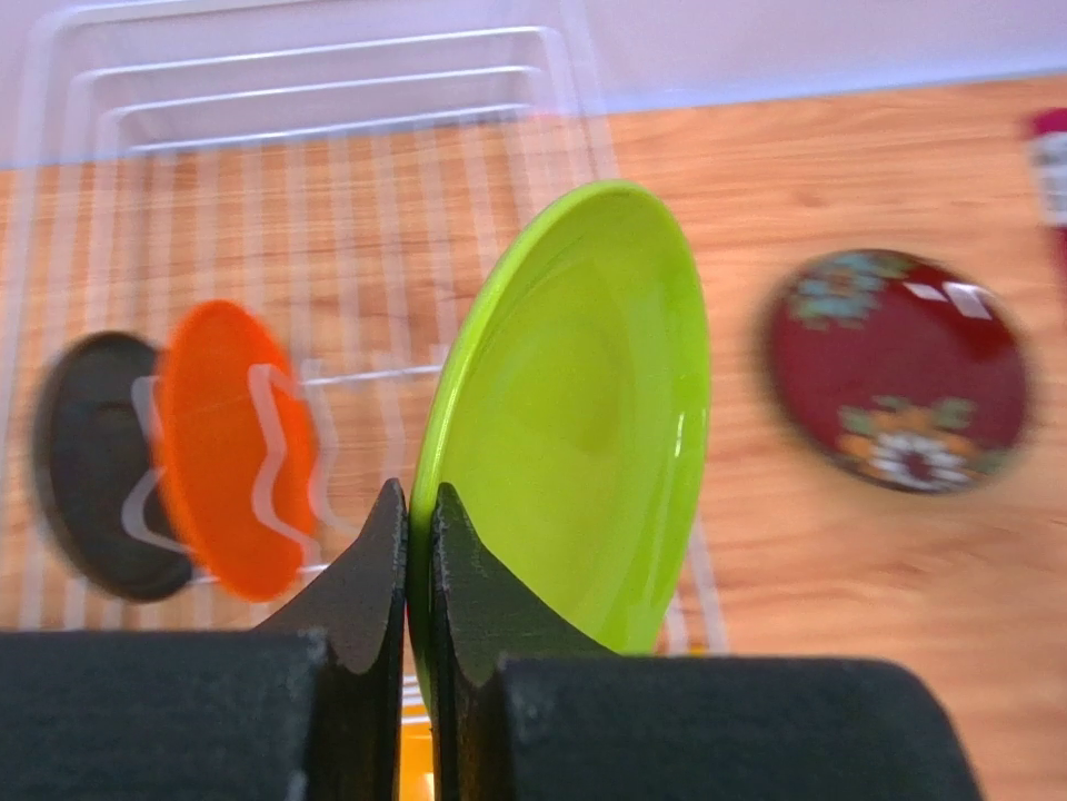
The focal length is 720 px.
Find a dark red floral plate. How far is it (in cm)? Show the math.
Position in the image: (897, 368)
Endpoints: (770, 371), (1026, 371)
Apparent size = 1026 - 770 = 256 px
Physical size ≈ 15.5 cm
Depth = focal length × physical size / apparent size = 720 × 15.5 / 256 = 43.6 cm
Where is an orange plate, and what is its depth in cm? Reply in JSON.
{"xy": [210, 446], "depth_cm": 32.5}
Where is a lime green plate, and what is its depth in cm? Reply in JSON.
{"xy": [566, 429], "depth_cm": 20.5}
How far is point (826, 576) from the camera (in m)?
0.407
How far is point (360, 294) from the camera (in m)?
0.477
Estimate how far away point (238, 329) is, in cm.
36.8
